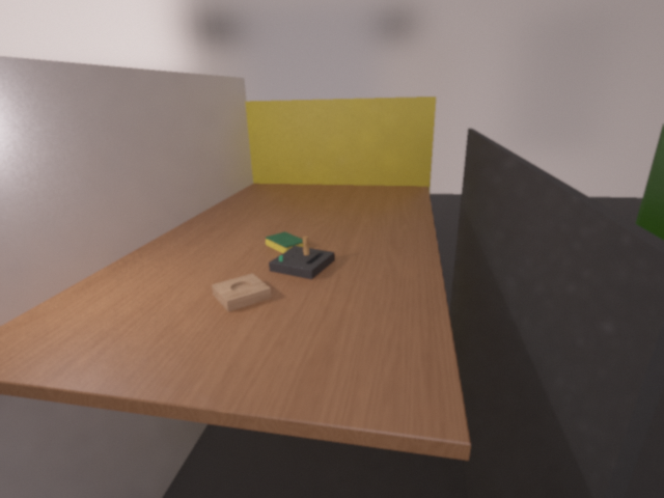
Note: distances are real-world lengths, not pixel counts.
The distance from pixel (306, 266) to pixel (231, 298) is 21.3 cm.
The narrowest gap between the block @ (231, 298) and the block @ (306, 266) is 6.9 cm.
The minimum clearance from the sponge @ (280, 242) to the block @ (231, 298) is 17.9 cm.
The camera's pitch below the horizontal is 22 deg.
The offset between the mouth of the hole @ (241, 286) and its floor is 0.8 cm.
